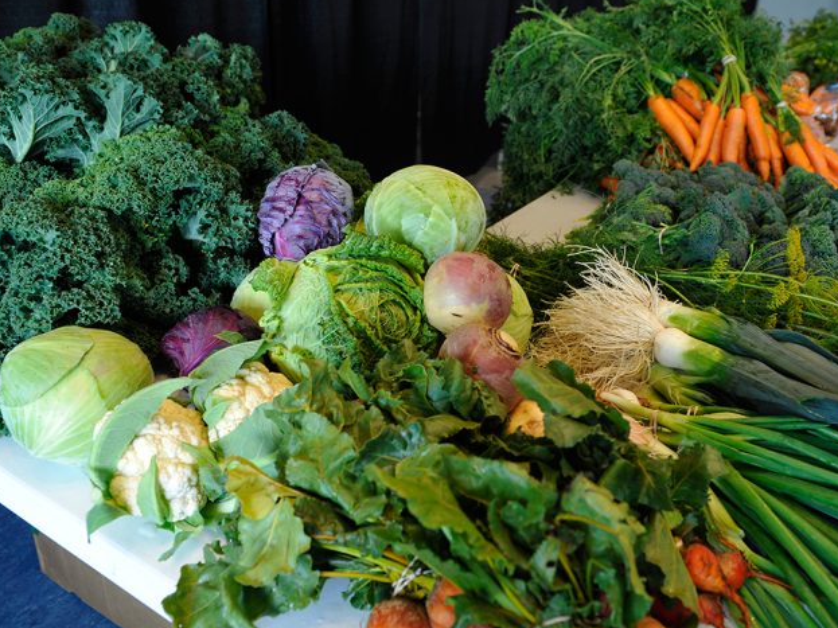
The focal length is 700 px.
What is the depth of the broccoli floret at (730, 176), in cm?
186.0
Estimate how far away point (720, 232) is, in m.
1.50
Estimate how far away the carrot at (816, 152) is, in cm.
254.1
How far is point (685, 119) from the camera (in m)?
2.52
